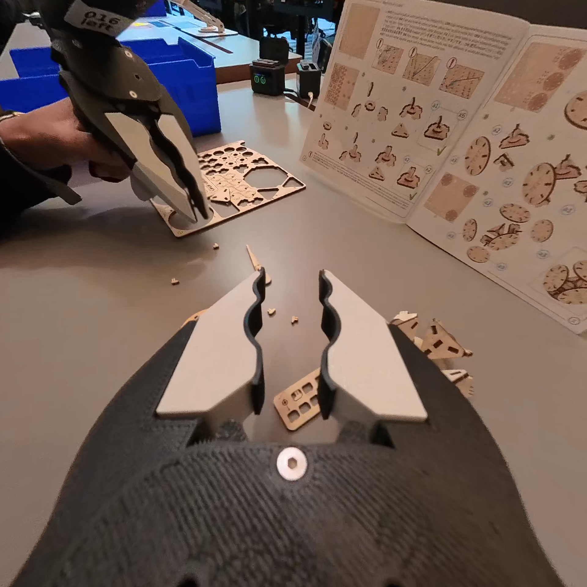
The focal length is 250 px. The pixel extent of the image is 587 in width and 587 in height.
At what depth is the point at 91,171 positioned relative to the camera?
27.1 centimetres

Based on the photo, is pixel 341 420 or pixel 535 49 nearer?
pixel 341 420

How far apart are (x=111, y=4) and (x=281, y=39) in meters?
0.52

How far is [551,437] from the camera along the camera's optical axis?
0.528 feet

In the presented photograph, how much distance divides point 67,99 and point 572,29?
40.4cm

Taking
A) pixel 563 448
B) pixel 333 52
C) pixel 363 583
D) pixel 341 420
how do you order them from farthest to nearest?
pixel 333 52, pixel 563 448, pixel 341 420, pixel 363 583

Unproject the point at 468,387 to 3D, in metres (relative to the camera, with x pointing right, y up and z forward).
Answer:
(0.111, -0.059, 0.156)

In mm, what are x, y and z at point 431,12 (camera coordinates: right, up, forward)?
(121, 247, 216)

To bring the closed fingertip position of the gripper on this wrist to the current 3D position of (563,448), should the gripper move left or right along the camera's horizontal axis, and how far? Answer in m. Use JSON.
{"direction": "right", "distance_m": 0.172}

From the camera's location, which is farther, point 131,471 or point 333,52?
point 333,52

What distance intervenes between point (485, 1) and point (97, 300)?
1.430 feet

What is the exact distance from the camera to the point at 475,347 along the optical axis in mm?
199

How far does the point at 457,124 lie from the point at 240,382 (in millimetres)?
298

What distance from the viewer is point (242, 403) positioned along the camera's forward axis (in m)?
0.07

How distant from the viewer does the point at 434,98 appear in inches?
9.29

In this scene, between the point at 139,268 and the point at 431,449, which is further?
the point at 139,268

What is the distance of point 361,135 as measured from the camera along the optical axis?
0.29 meters

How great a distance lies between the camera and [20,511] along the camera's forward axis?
13.8 centimetres

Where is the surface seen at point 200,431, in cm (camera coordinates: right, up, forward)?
(-2.3, -3.4, 6.1)

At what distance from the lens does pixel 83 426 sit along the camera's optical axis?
0.16 meters

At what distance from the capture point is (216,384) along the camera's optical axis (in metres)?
0.07

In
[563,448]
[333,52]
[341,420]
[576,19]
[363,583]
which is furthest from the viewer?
[333,52]

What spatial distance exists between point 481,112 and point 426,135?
0.149 feet

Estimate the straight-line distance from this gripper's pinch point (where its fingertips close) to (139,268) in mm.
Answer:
185

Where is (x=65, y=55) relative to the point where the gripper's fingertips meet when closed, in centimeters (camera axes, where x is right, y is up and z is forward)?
(-17.1, 16.4, 3.3)

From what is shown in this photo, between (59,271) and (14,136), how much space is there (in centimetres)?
12.5

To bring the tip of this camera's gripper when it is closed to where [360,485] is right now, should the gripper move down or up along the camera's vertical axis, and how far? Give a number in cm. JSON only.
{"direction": "down", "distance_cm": 5.1}
